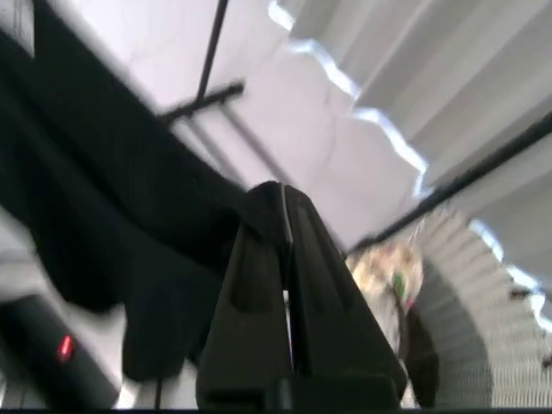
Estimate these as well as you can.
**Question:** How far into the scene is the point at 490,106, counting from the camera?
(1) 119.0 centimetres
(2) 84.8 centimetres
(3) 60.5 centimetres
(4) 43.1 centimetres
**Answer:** (1)

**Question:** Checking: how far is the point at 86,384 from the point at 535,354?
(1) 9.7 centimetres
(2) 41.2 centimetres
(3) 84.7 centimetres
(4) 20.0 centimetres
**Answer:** (3)

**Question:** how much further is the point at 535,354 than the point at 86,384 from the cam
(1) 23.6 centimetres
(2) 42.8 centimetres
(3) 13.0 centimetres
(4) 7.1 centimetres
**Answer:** (3)

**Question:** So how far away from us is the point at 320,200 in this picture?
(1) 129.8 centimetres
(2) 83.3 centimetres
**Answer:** (1)

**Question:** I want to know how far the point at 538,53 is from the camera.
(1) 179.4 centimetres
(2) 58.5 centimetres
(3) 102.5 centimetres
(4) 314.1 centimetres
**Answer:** (3)

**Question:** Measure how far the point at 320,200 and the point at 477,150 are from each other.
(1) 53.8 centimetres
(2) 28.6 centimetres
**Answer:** (1)

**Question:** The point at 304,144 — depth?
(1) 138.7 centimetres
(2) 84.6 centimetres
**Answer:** (1)

